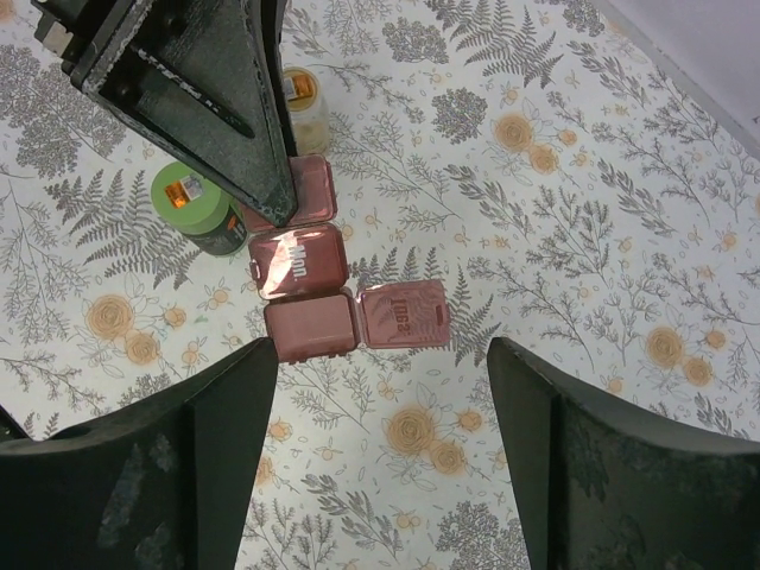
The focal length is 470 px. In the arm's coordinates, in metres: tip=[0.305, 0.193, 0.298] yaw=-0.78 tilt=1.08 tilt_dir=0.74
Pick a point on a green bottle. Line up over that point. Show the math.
Green bottle: pixel (188, 201)
Spot straight below the gripper: (356, 374)
Offset right in the image ≈ -0.123 m
Offset up in the image ≈ 0.119 m
Image right, in the arm's axes = (cos(yaw), sin(yaw)) = (cos(-0.78), sin(-0.78)) = (0.711, -0.703)
Image up, in the arm's axes = (-sin(yaw), cos(yaw)) = (0.703, 0.711)
Move = offset right × image right + offset up × image up = -0.123 × (0.711, -0.703) + 0.119 × (0.703, 0.711) = (-0.004, 0.171) m
Goal = tip + move = (0.305, 0.193) + (-0.004, 0.171) = (0.301, 0.364) m
Distance to move = √((-0.004)² + 0.171²) = 0.171 m
Lined up before moving (within 0.02 m)? 0.171 ≥ 0.02, so no
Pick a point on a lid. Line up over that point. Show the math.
Lid: pixel (293, 261)
Spot straight below the gripper: (356, 374)
Offset right in the image ≈ -0.032 m
Offset up in the image ≈ 0.040 m
Image right, in the arm's axes = (cos(yaw), sin(yaw)) = (cos(-0.78), sin(-0.78)) = (0.711, -0.703)
Image up, in the arm's axes = (-sin(yaw), cos(yaw)) = (0.703, 0.711)
Move = offset right × image right + offset up × image up = -0.032 × (0.711, -0.703) + 0.040 × (0.703, 0.711) = (0.005, 0.051) m
Goal = tip + move = (0.305, 0.193) + (0.005, 0.051) = (0.310, 0.244) m
Distance to move = √(0.005² + 0.051²) = 0.051 m
Lined up before moving (within 0.02 m)? 0.051 ≥ 0.02, so no
